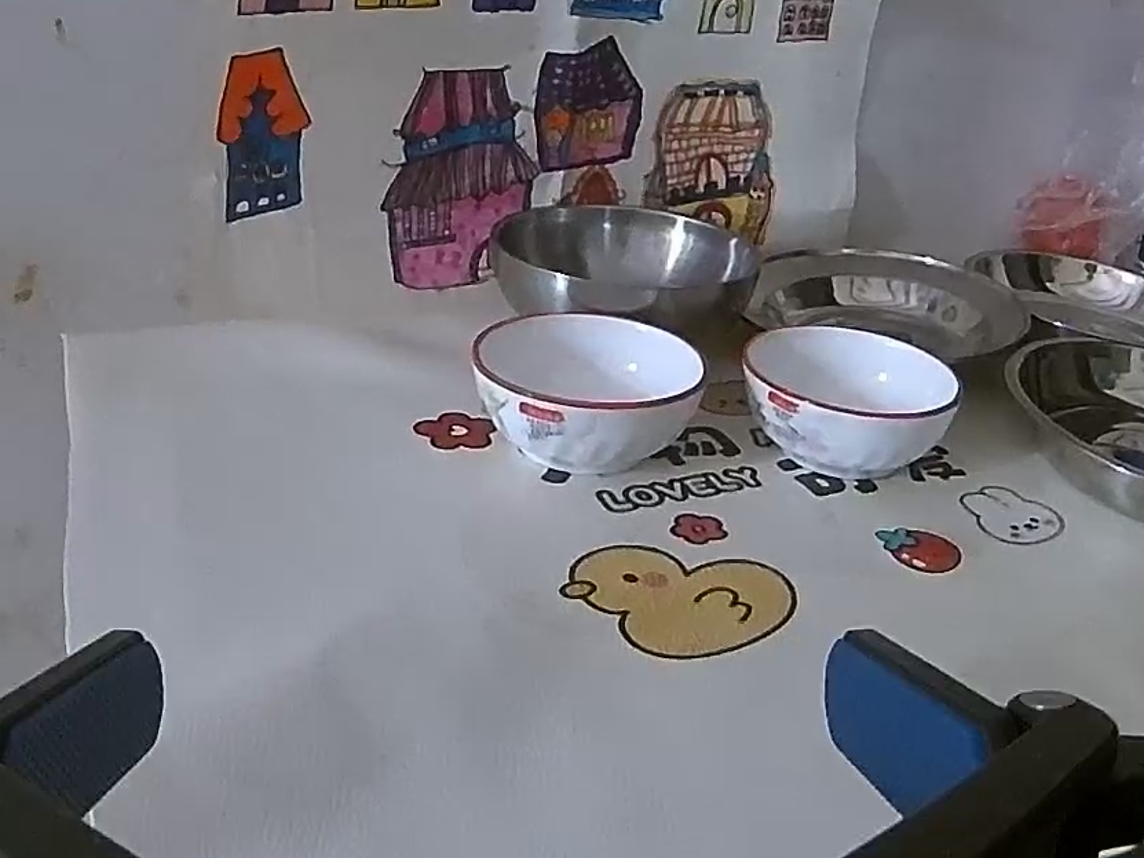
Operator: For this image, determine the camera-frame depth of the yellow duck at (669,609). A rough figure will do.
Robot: 0.31 m
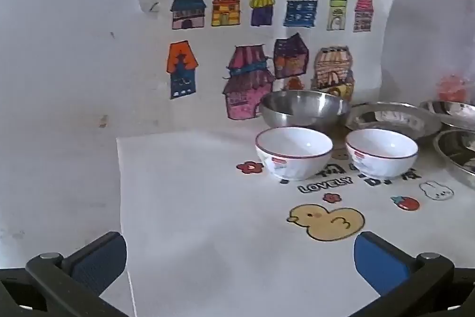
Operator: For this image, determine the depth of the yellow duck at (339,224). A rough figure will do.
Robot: 0.32 m
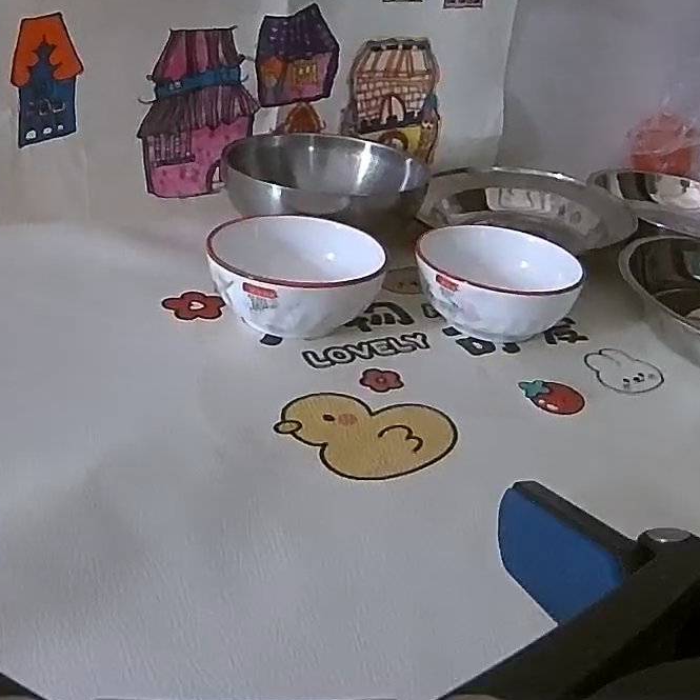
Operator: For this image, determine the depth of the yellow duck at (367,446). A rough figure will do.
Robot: 0.31 m
